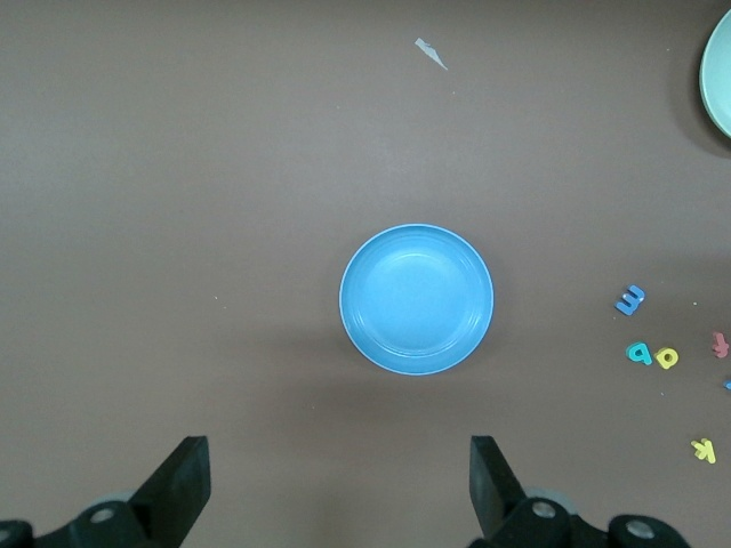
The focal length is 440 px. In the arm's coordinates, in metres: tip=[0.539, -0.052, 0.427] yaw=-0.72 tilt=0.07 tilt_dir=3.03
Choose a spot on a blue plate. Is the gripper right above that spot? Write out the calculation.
Blue plate: at (417, 299)
Where the gripper would land: (380, 284)
Error right in the picture ≈ 0.048 m
Error up in the picture ≈ -0.022 m
Picture right, in the arm's axes = (cos(yaw), sin(yaw)) = (cos(-0.72), sin(-0.72)) = (0.752, -0.659)
Picture up, in the arm's axes = (-sin(yaw), cos(yaw)) = (0.659, 0.752)
Move = error right * picture right + error up * picture up = 0.048 * (0.752, -0.659) + (-0.022) * (0.659, 0.752) = (0.022, -0.048) m
New position = tip + move = (0.539, -0.052) + (0.022, -0.048) = (0.561, -0.100) m
Distance to move = sqrt(0.022^2 + (-0.048)^2) = 0.053 m
Lined up (within 0.02 m)? 0.053 >= 0.02, so no
